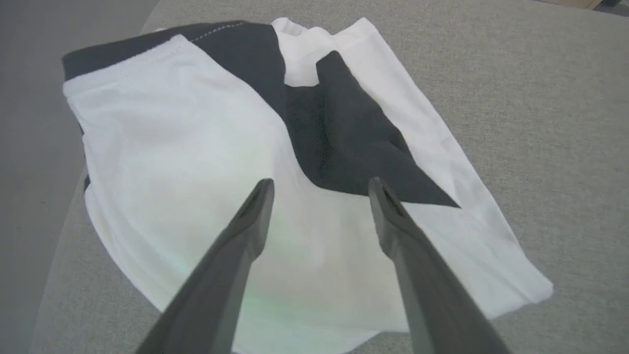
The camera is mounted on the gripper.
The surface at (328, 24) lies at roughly 21 cm from the camera.
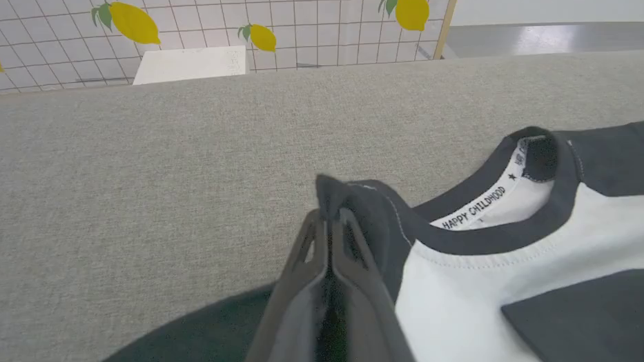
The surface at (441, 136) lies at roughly 24 cm from the camera.
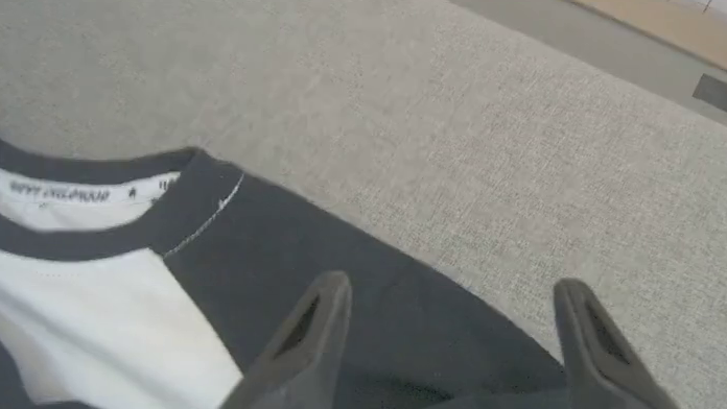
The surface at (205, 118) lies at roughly 26 cm from the camera.
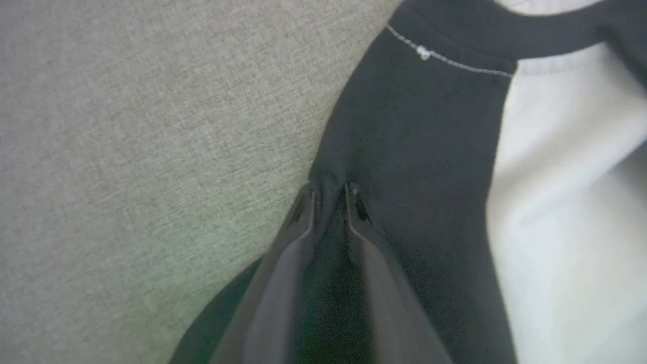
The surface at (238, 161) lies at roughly 10 cm from the camera.
